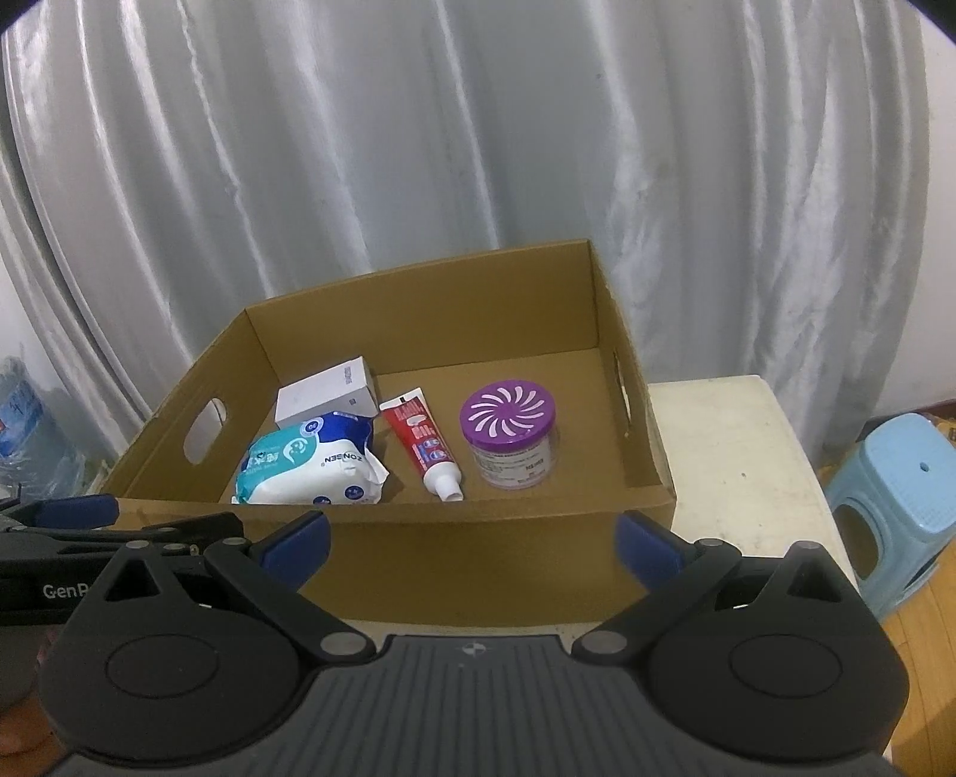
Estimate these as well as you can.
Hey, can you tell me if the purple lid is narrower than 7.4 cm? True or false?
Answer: true
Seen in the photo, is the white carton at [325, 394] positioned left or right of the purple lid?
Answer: left
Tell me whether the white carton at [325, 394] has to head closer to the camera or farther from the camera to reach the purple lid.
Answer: closer
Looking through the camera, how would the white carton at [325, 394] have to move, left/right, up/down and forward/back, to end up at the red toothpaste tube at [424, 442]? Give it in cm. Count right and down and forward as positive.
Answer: (+9.3, +3.3, -7.3)
